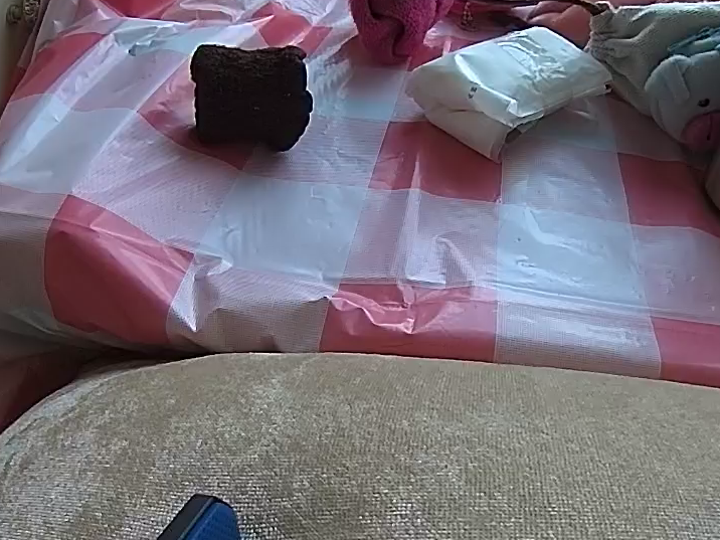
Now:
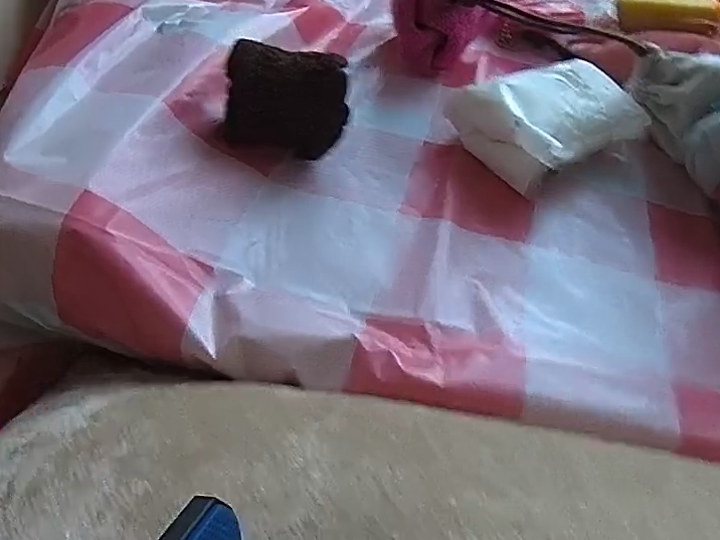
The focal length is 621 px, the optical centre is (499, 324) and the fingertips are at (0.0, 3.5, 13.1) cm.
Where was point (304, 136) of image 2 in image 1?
[272, 128]
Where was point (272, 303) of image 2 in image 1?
[249, 279]
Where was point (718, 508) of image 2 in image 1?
[706, 432]
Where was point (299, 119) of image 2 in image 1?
[265, 112]
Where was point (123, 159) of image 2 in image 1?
[103, 165]
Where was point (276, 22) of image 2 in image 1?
[242, 32]
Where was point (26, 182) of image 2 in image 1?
[16, 197]
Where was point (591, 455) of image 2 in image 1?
[569, 390]
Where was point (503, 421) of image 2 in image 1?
[476, 363]
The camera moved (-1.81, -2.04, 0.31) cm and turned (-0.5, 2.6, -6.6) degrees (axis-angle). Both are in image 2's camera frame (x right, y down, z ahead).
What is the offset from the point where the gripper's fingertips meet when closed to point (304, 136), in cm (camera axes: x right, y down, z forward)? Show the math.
Match in image 1: (272, 128)
Lens distortion: too large to triangulate
Estimated depth: about 23.1 cm
Right of the camera: about -7.8 cm
Down from the camera: about -7.5 cm
Offset = (right, down, depth) - fingertips = (-7.8, -7.5, 23.1) - (0.0, 3.5, 13.1) = (-7.8, -11.0, 10.0) cm
Between the fingers? no
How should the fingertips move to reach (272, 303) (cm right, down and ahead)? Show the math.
Match in image 1: (249, 279)
Lens distortion: significant, but it mostly cancels in the depth
Corrected for the turn = (249, 279) rotated by (0.5, -2.6, 6.6) degrees = (223, 242)
Shift in y = 242 - 303 = -61 px
Pixels from centre = 242 - 324 = -82 px
Depth = (focal length * move down - pixels from centre * move ahead) / shift = (621 * (-2.04) - (-82) * 0.31) / (-61) = (-1266.84 - (-25.42)) / (-61) = -1241.42 / (-61) = 20.4 cm
Right of the camera: about -7.8 cm
Down from the camera: about -0.7 cm
Offset = (right, down, depth) - fingertips = (-7.8, -0.7, 20.4) - (0.0, 3.5, 13.1) = (-7.8, -4.2, 7.3) cm
Between the fingers? no
